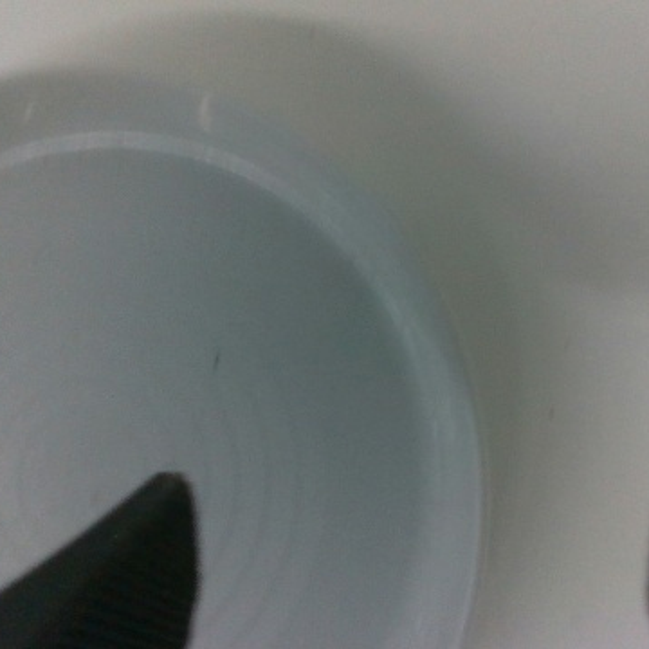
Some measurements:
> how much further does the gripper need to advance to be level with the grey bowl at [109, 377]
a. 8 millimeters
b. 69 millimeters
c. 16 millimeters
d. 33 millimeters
b
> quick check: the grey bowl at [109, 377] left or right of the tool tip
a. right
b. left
b
